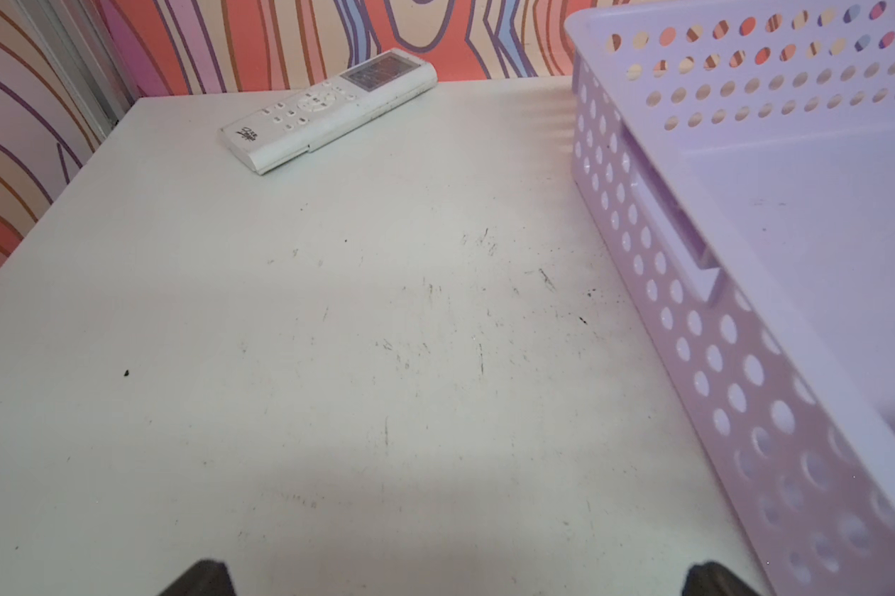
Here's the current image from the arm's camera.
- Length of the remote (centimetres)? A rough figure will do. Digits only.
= 16
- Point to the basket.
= (879, 210)
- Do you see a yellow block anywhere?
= No.
